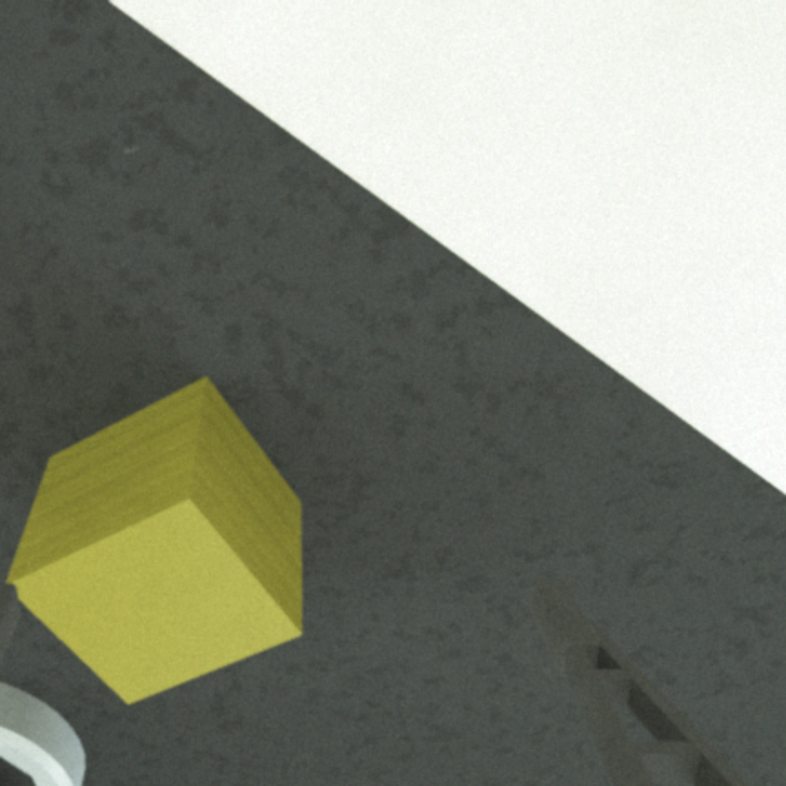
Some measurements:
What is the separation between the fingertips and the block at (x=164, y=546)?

6.1cm

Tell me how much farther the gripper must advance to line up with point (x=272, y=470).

10.3cm

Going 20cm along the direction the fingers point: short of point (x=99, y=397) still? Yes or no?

no

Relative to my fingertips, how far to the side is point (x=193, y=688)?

2.7cm to the left

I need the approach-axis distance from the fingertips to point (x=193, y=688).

12.6cm

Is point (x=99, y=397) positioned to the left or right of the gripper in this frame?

left

